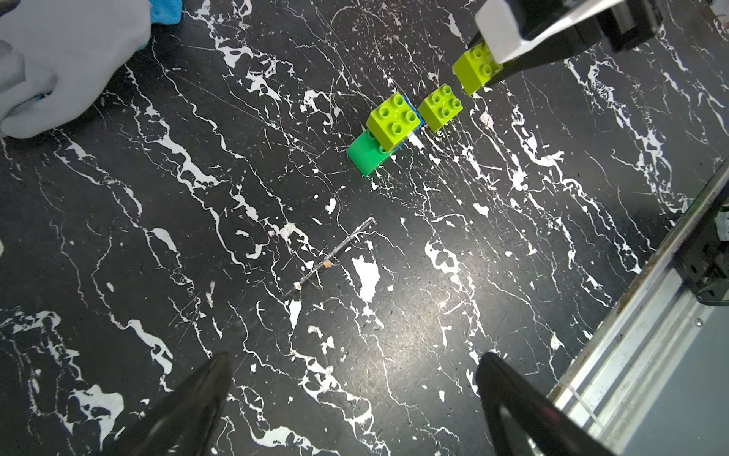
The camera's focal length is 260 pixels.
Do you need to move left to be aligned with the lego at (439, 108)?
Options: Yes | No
No
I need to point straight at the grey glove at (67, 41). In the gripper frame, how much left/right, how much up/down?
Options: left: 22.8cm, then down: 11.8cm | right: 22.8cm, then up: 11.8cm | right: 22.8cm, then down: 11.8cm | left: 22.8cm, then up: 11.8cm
left: 22.8cm, then up: 11.8cm
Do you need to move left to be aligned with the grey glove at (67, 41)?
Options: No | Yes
Yes
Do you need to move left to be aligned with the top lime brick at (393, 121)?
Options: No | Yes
No
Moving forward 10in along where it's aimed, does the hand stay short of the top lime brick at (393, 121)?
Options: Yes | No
No
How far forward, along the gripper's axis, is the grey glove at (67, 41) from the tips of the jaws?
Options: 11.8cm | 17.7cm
17.7cm
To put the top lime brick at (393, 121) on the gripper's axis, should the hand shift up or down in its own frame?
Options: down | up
up
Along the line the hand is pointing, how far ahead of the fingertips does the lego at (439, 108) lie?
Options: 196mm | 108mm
196mm
